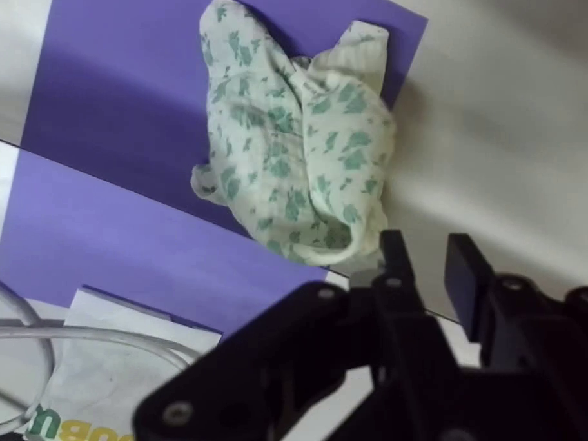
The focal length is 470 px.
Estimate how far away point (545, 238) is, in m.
0.450
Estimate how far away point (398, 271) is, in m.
0.136
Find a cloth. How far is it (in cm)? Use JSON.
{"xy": [302, 124], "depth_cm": 33.7}
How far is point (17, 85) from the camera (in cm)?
34.9
